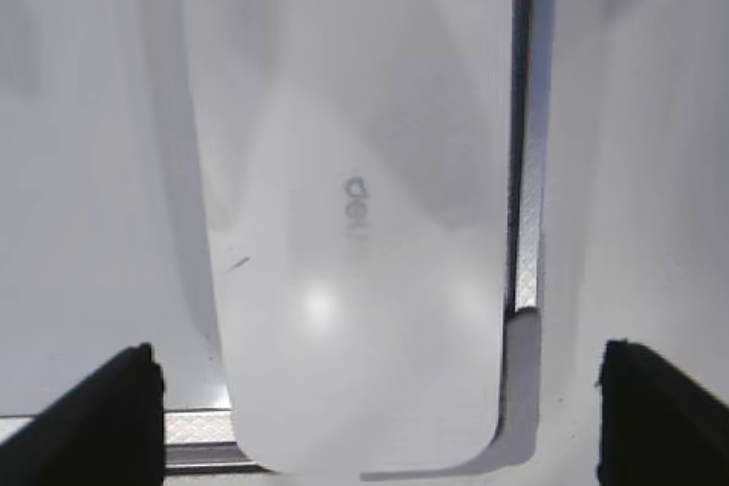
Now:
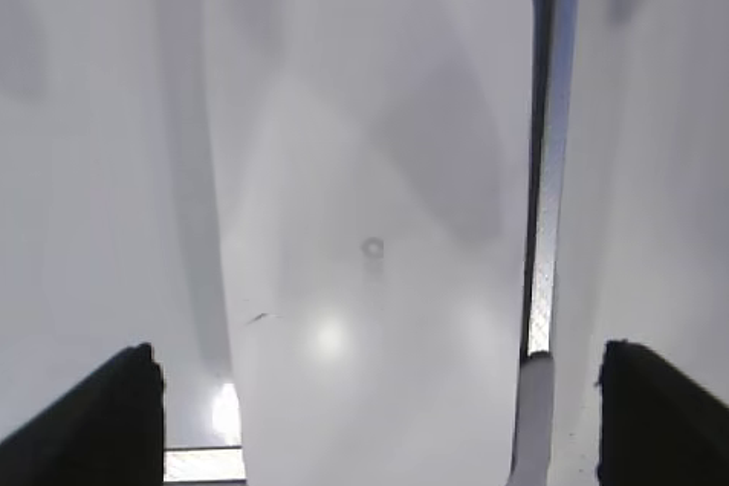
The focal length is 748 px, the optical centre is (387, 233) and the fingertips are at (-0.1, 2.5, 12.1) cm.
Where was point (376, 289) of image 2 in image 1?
[360, 259]
